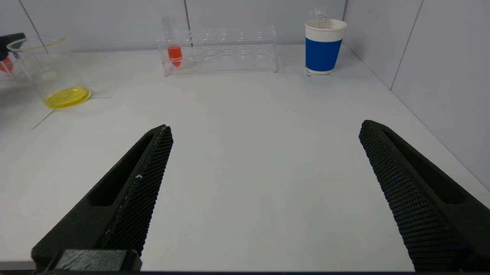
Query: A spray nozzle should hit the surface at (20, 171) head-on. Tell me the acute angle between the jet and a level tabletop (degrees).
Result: 90 deg
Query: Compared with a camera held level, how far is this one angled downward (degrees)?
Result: 38 deg
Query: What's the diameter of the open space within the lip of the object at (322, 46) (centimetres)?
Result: 6.6 centimeters
